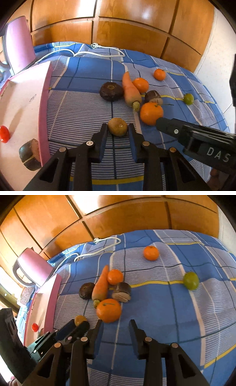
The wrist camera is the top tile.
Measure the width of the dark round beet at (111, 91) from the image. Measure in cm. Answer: 4.1 centimetres
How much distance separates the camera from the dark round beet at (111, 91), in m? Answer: 0.157 metres
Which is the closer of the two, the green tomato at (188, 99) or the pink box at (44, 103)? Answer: the pink box
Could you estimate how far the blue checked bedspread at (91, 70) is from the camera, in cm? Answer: 21.8 centimetres
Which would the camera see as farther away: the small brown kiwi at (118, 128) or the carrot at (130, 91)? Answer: the carrot
